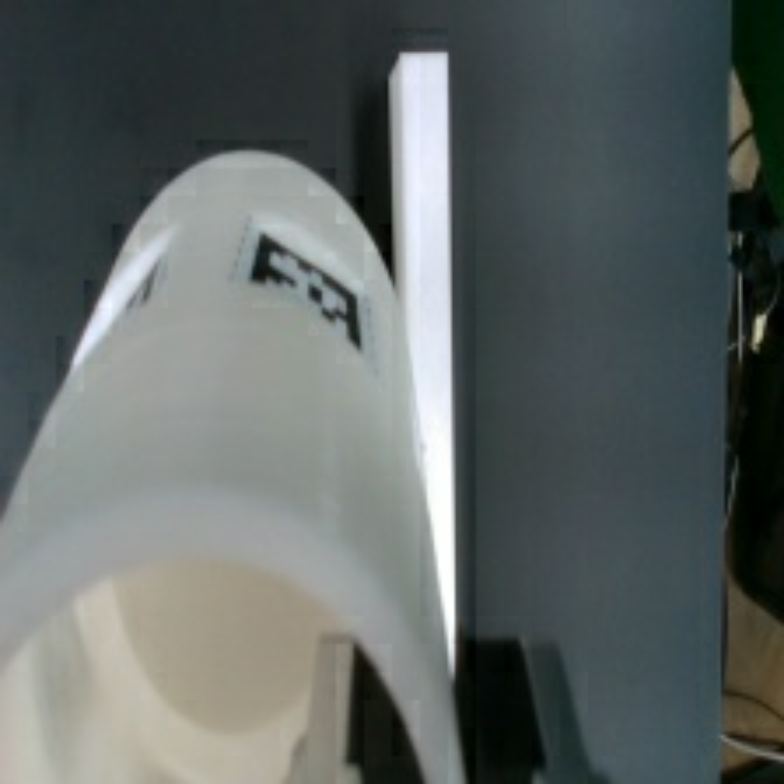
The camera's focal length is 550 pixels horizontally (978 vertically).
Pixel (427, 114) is 0.032m above the table.
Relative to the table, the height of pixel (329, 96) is 0.000m.
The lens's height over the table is 0.265m.
